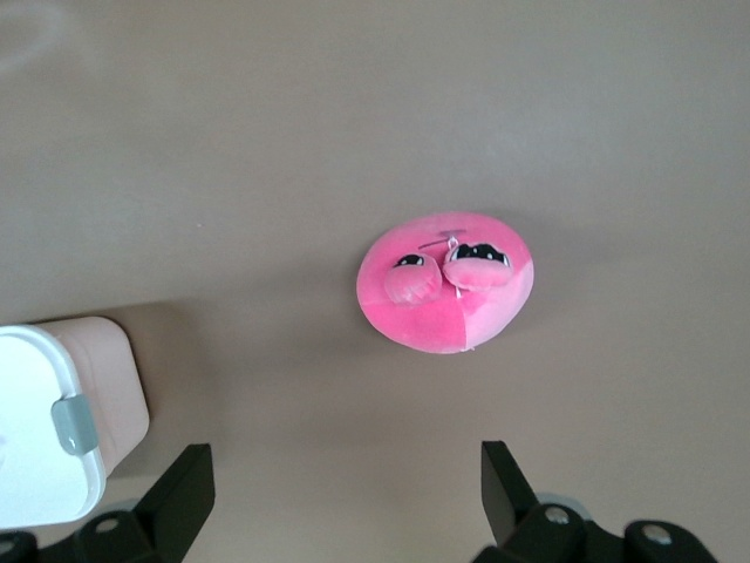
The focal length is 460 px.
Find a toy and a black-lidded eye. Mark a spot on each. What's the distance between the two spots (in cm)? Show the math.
Toy: at (447, 278), depth ≈ 40.7 cm
Black-lidded eye: at (413, 258), depth ≈ 40.3 cm
Gap in the image plane ≈ 3.5 cm
Depth gap = 40.7 − 40.3 = 0.4 cm
Total distance = √(gap in the image plane² + depth gap²) = √(3.5² + 0.4²) = 3.5 cm
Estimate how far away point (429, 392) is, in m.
0.596
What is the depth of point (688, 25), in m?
0.479
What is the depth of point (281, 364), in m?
0.616
